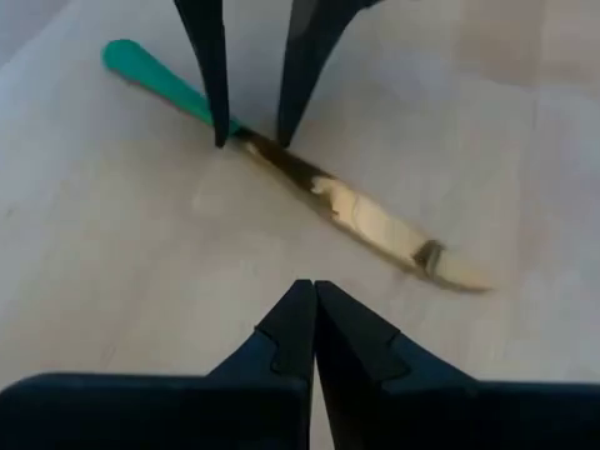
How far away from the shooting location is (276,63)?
8.98 inches

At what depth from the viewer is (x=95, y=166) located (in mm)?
185

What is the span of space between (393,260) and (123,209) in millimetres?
120

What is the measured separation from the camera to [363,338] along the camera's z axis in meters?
0.073

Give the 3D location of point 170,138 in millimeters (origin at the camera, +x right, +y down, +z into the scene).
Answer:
(-64, -43, 197)

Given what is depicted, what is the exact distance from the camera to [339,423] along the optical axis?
0.257ft

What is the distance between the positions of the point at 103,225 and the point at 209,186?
1.96 inches

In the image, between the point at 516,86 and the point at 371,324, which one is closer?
the point at 371,324

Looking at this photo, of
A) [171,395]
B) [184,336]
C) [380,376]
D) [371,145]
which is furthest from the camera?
[371,145]

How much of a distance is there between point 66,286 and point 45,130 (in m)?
0.089

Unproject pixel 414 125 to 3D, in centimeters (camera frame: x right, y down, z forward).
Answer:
(5.8, -5.1, 21.2)

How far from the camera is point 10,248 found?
0.529 feet

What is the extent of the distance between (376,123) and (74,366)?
0.575 feet

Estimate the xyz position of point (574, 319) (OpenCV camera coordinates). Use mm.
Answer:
(108, 37, 168)

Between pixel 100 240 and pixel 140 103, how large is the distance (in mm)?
81

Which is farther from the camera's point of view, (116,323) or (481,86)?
(481,86)

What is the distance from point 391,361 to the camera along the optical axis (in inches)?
2.55

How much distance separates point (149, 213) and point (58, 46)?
0.433ft

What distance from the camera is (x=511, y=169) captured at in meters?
0.203

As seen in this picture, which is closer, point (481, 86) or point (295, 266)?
point (295, 266)

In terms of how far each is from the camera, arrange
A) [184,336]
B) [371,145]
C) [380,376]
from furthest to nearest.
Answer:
[371,145] → [184,336] → [380,376]

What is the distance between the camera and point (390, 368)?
63mm

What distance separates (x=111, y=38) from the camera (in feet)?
0.754
